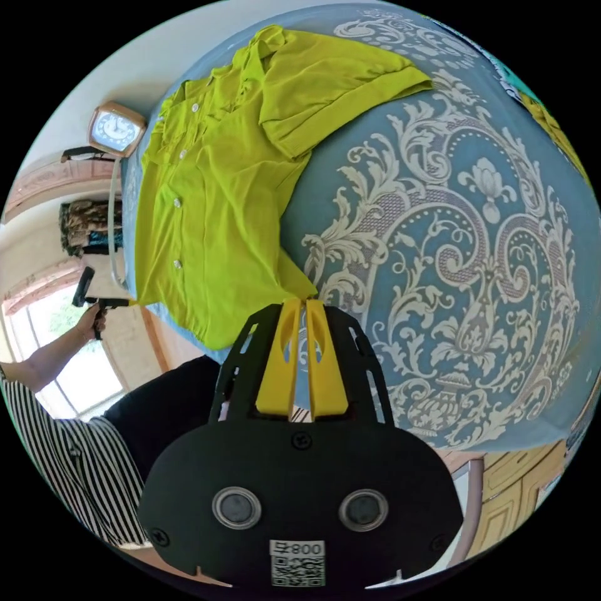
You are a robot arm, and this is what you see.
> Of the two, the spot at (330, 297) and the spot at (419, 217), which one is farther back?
the spot at (330, 297)
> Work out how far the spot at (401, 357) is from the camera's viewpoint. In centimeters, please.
about 20.1 cm
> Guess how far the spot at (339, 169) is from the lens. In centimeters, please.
about 17.8 cm
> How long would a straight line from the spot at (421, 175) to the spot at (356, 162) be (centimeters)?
about 7.8 cm
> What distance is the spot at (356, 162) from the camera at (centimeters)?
about 16.5 cm
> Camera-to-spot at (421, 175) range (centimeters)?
about 13.5 cm
